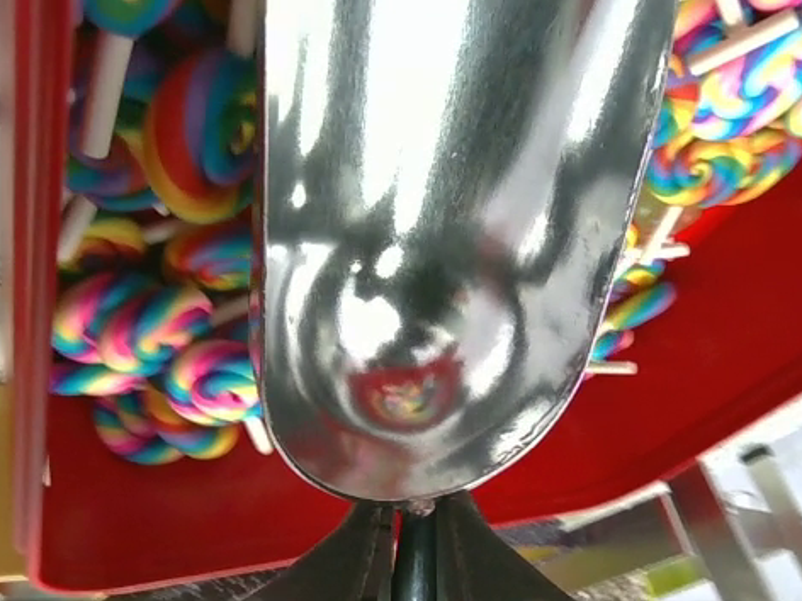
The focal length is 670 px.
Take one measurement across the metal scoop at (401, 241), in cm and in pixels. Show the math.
Actual size: about 5.0 cm
Opposite edges: (267, 239), (622, 246)
Size in the image = sqrt((622 - 267)^2 + (246 - 239)^2) = 355 px
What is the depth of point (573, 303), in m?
0.10
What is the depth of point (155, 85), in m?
0.09
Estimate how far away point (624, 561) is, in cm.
30.6
